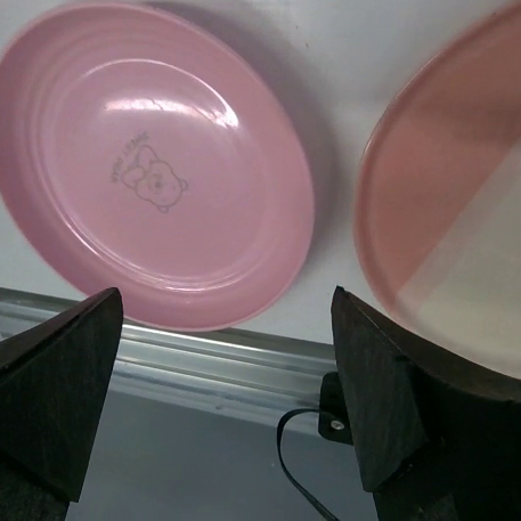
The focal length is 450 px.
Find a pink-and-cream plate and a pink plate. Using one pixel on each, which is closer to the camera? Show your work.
Pink-and-cream plate: pixel (488, 212), depth ≈ 22.0 cm
Pink plate: pixel (152, 161), depth ≈ 26.7 cm
Depths: 22.0 < 26.7
Closer: pink-and-cream plate
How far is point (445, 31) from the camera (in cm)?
19.0
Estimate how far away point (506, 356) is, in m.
0.264
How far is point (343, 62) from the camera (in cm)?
20.8
